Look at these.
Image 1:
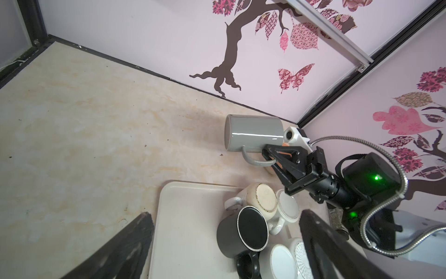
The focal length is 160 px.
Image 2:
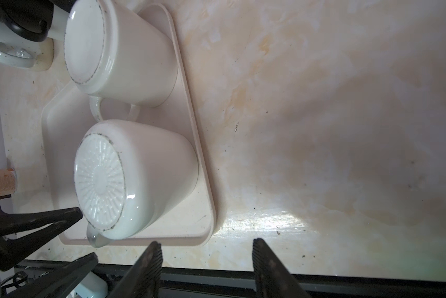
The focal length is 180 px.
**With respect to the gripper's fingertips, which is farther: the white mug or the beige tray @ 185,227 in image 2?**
The white mug.

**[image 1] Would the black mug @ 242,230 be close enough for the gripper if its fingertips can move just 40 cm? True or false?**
True.

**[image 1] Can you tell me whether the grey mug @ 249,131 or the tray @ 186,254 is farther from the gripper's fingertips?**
The tray.

